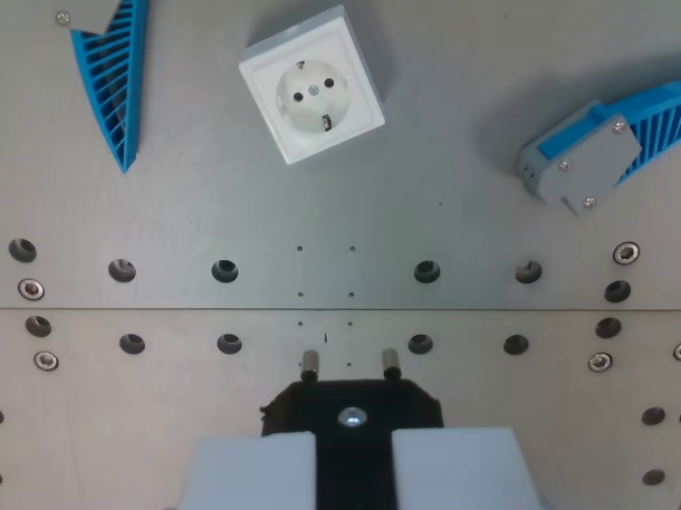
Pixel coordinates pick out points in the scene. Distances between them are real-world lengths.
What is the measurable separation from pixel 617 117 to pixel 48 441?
473mm

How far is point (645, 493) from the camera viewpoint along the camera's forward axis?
0.574m

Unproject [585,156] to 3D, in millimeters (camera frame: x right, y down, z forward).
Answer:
(142, -57, 396)

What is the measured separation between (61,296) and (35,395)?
0.312ft

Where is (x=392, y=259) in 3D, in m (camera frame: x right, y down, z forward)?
(0.036, 0.003, 0.468)

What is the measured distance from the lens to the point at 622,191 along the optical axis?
0.452 m

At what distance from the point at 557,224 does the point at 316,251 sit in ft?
0.540

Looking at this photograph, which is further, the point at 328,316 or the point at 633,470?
the point at 633,470

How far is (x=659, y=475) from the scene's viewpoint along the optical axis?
56.5 cm

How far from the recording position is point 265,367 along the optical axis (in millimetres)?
507

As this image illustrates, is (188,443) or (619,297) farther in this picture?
(188,443)

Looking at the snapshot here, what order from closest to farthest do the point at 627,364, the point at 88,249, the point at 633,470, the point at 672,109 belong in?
the point at 672,109
the point at 88,249
the point at 627,364
the point at 633,470

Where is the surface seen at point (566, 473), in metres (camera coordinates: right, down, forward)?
(0.187, 0.182, 0.562)

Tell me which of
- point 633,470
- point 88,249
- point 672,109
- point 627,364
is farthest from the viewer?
point 633,470

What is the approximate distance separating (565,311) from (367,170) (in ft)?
0.599

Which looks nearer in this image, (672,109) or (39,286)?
(672,109)

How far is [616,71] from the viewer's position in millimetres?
417

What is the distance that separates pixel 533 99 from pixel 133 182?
0.847ft

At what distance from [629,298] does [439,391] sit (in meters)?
0.154

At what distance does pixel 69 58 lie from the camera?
0.404 meters

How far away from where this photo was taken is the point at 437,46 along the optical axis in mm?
406

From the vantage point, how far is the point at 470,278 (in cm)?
47.7

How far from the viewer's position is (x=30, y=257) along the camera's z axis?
0.462m
